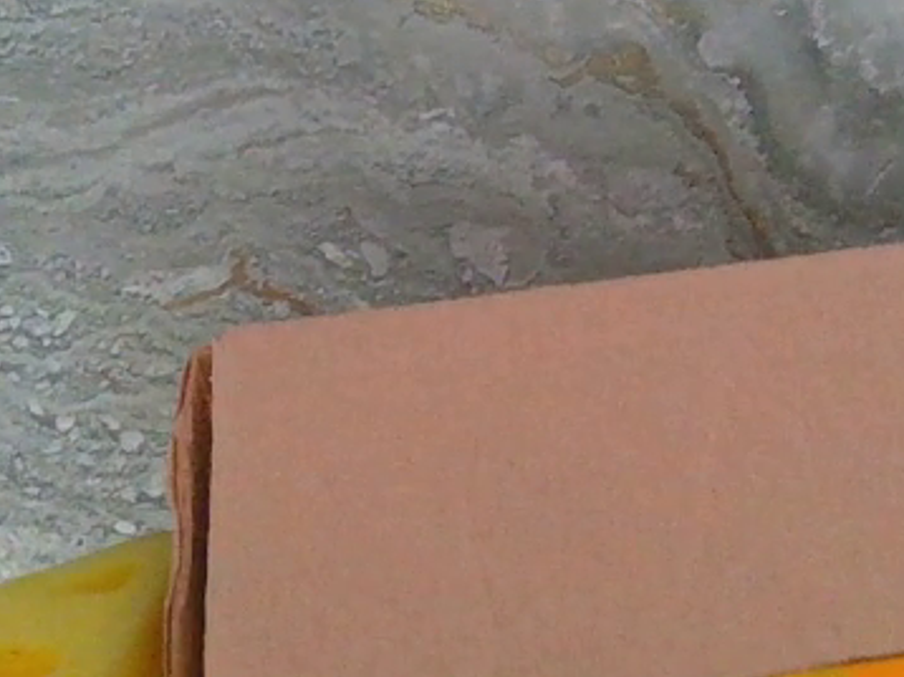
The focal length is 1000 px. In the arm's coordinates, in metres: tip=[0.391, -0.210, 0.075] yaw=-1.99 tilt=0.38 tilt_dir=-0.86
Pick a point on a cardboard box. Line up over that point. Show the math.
Cardboard box: at (491, 526)
Going straight down, the gripper lands at: (377, 407)
Gap right in the picture ≈ 0.000 m
Gap up in the picture ≈ 0.017 m, ignoring height (the point only appears below the landing spot because of the viewpoint)
Picture right, in the arm's axes = (cos(yaw), sin(yaw)) = (cos(-1.99), sin(-1.99)) = (-0.407, -0.913)
Picture up, in the arm's axes = (-sin(yaw), cos(yaw)) = (0.913, -0.407)
Move = gap right × picture right + gap up × picture up = 0.000 × (-0.407, -0.913) + 0.017 × (0.913, -0.407) = (0.016, -0.007) m
Goal = tip + move = (0.391, -0.210) + (0.016, -0.007) = (0.407, -0.217) m
Distance to move = √(0.016² + (-0.007)²) = 0.017 m
Lined up to begin with (within 0.02 m)? 0.017 < 0.02, so yes
